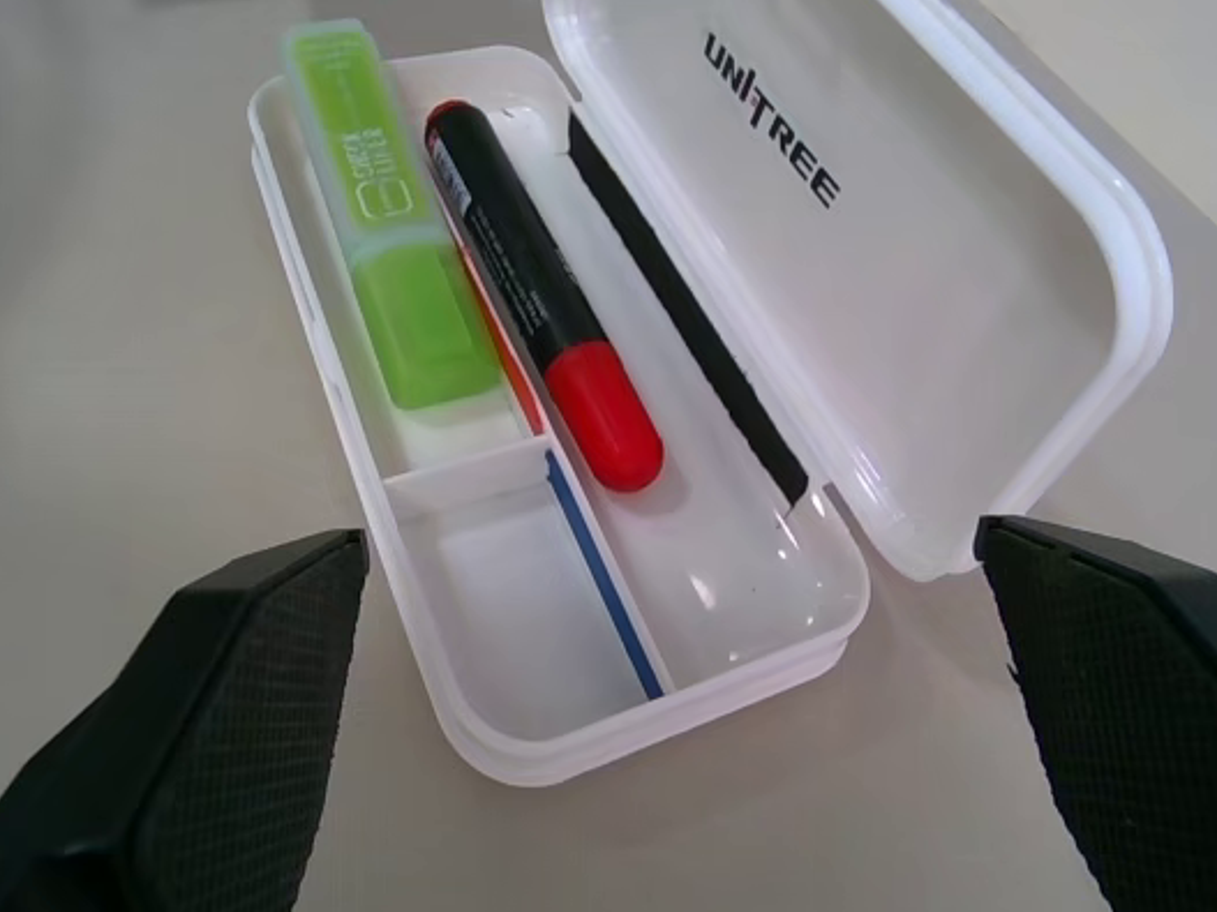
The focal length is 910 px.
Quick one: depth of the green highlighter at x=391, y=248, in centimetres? 22.2
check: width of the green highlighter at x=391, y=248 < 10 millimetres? Nope
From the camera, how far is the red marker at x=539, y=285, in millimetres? 221
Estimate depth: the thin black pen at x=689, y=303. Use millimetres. 226
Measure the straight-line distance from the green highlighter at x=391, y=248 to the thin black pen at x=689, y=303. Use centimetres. 7.5
